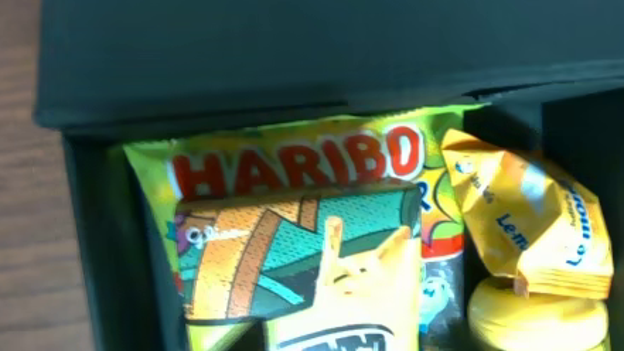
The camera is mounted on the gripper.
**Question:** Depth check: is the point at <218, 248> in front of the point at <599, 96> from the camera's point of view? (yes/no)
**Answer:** yes

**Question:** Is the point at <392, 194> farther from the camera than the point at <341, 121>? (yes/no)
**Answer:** no

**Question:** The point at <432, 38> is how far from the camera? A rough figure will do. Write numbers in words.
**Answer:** one hundred thirty-eight millimetres

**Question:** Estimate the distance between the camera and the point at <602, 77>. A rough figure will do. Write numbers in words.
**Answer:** one hundred forty-one millimetres

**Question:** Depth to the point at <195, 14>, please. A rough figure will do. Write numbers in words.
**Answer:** one hundred thirty-three millimetres

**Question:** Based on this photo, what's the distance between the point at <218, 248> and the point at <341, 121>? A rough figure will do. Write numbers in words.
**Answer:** eighty-three millimetres

